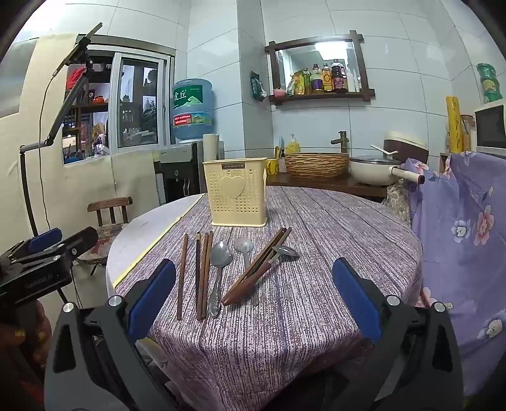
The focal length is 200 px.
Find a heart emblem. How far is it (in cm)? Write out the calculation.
Location: (232, 187)
Opposite edges: (221, 187), (244, 186)
Size in pixels = √((244 - 221)² + (187 - 186)²) = 23 px
True size ≈ 5.3 cm
Depth = focal length · true size / size in pixels = 200 · 5.3 / 23 = 46.1 cm
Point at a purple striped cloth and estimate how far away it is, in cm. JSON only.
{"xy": [229, 361], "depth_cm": 14.7}
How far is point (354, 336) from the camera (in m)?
0.151
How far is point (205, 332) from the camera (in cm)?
17.0
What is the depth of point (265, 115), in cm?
131.2
